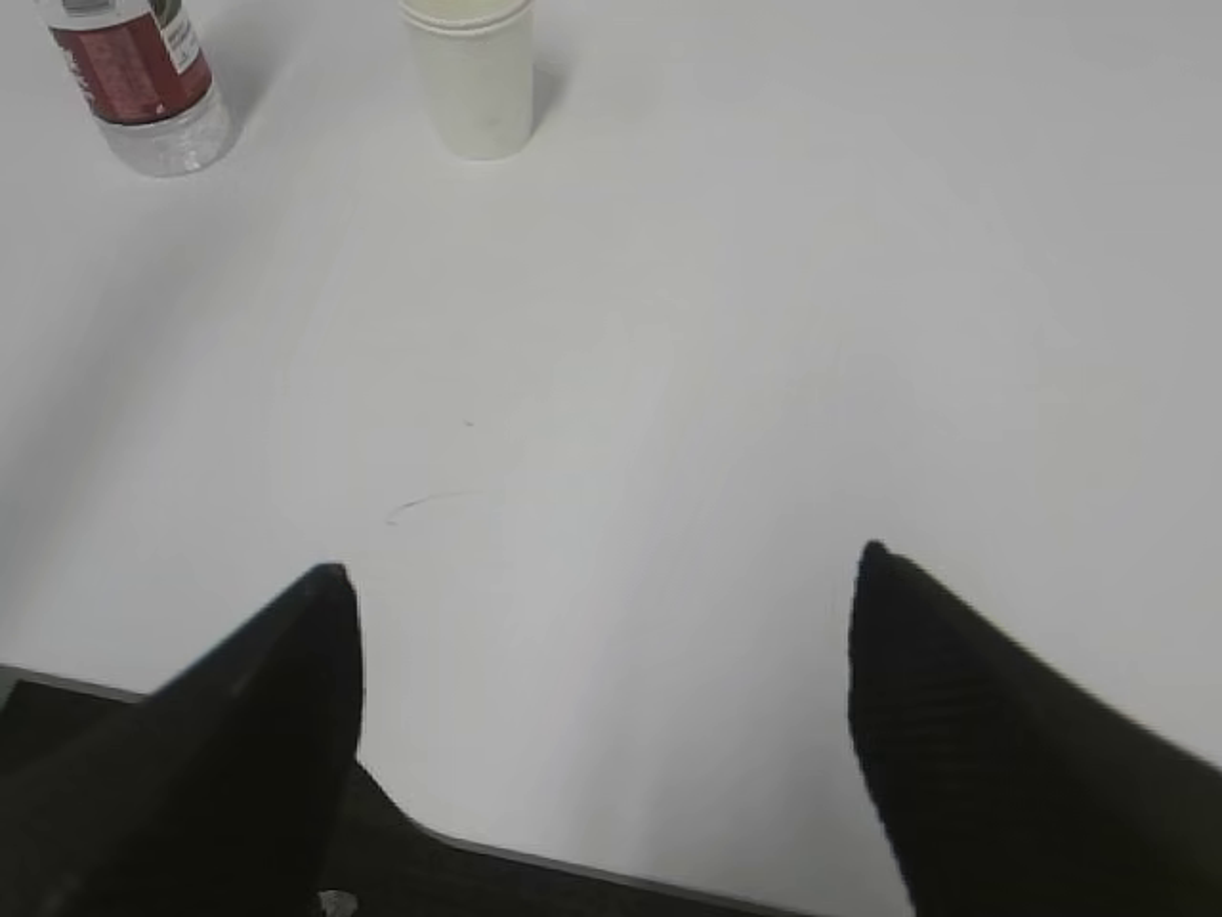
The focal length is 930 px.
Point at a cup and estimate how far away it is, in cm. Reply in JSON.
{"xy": [474, 73], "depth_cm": 45.4}
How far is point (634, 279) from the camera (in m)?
0.469
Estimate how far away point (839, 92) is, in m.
0.558
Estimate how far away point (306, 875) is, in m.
0.101
